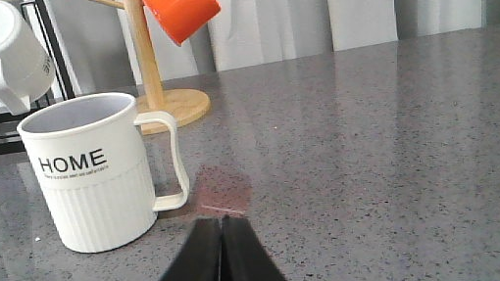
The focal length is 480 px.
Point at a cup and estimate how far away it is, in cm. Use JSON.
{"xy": [82, 143], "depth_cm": 31.3}
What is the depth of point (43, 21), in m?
0.585
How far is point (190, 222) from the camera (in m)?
0.366
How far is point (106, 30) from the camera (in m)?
0.776
